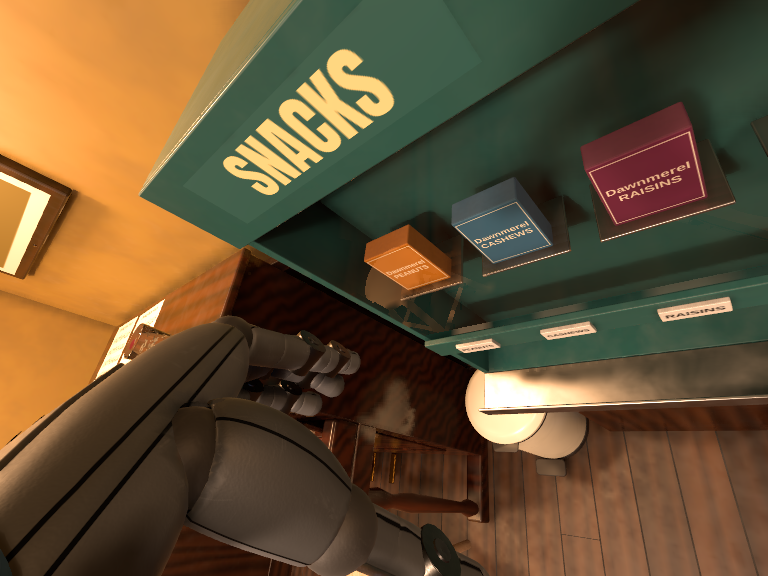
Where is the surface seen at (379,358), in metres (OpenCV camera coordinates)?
(-0.013, 0.206, 1.095)

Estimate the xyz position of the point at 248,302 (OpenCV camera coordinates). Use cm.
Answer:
(-29.8, 3.2, 82.6)

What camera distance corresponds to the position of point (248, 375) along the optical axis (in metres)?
0.140

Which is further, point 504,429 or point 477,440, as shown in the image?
point 477,440

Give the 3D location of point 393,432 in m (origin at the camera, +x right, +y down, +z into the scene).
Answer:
(0.027, 0.410, 1.065)

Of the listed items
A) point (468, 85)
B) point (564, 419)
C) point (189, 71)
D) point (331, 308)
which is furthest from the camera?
point (564, 419)

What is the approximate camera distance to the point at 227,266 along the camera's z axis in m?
0.856

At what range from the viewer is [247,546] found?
0.237 ft

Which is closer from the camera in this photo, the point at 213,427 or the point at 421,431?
the point at 213,427

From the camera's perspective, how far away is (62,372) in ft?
4.554

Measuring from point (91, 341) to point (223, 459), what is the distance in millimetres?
1807

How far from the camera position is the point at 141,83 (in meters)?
0.537

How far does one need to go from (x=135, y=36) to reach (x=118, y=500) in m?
0.617

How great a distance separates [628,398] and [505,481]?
0.953 metres

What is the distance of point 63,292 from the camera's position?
127.8cm

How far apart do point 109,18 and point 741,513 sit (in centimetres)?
158.3

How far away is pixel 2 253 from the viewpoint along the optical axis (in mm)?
1013

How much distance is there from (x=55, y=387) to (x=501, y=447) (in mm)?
1555

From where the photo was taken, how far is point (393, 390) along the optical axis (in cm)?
110.5

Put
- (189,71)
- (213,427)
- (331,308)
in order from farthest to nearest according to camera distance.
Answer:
(331,308)
(189,71)
(213,427)

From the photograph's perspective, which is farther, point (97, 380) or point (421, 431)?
point (421, 431)

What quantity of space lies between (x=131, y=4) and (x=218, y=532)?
1.964 ft

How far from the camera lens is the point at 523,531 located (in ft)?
4.030
